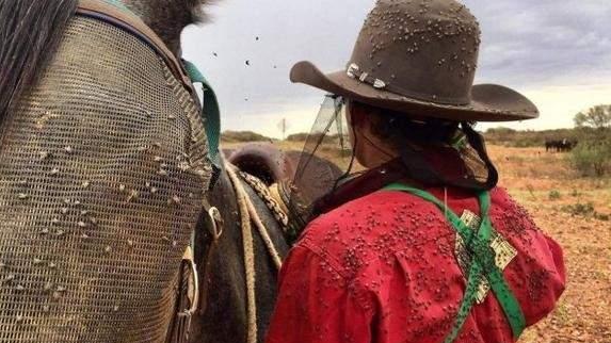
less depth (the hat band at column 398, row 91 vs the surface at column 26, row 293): The surface at column 26, row 293
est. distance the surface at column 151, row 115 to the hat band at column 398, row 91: 0.49 metres
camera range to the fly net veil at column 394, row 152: 1.66 metres
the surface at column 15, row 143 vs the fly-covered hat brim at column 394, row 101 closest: The surface at column 15, row 143
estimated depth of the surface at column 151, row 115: 1.27 metres
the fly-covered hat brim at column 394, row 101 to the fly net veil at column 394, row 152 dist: 0.10 metres
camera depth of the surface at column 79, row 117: 1.23 metres
